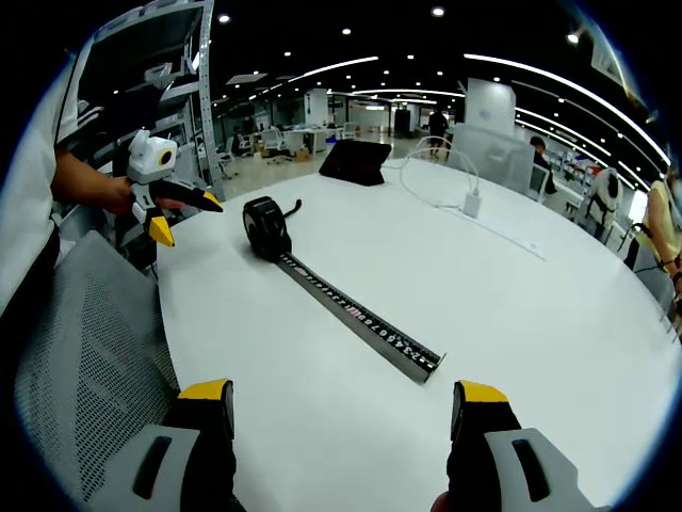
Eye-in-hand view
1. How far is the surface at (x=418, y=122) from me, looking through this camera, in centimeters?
463.3 centimeters
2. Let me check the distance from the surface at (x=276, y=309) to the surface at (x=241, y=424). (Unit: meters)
0.133 meters
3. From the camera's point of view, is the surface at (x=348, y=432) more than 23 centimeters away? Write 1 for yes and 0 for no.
0
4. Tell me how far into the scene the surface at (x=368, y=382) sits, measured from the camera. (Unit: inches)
7.0 inches
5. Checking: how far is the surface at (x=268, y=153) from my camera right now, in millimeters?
4194 millimeters
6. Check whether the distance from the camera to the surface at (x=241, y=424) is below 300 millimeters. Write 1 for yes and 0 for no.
1
